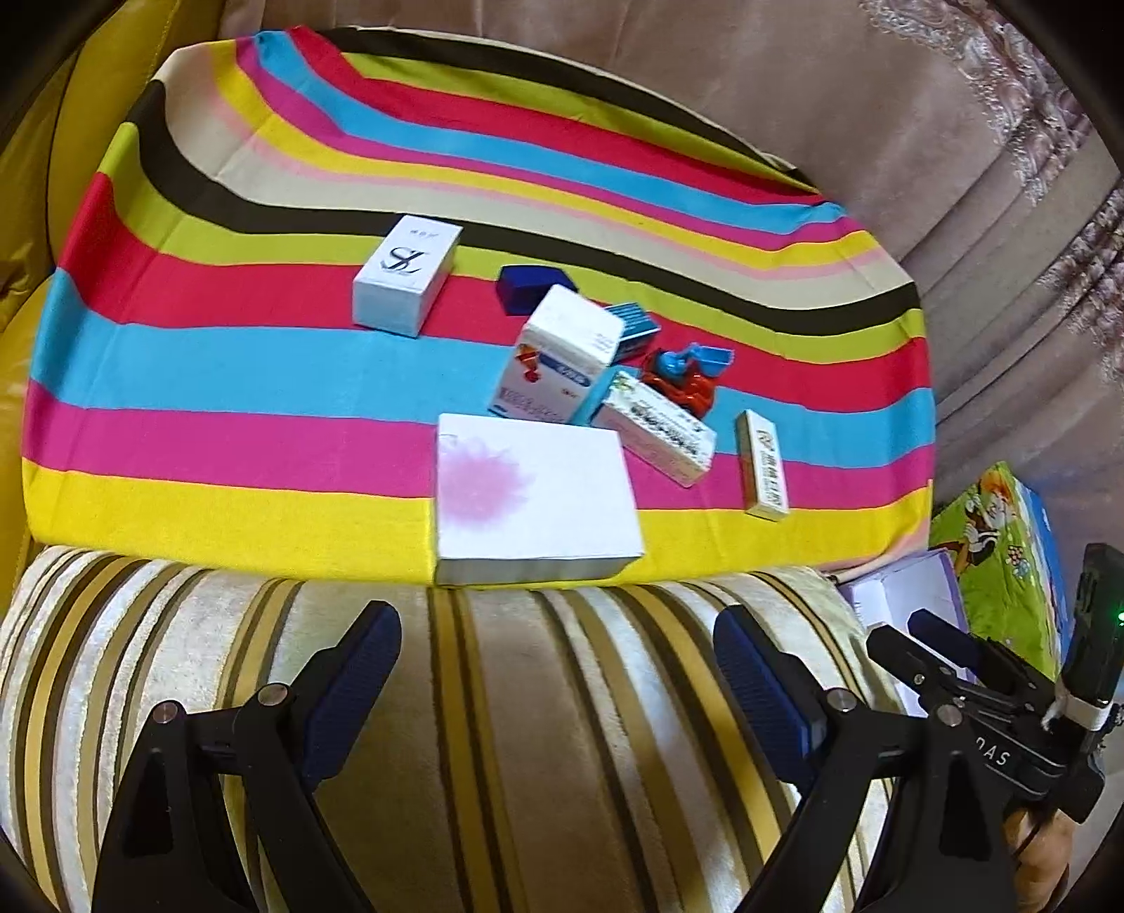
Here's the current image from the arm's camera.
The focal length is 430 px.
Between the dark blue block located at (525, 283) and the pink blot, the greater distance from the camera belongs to the dark blue block.
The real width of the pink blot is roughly 3.7 cm.
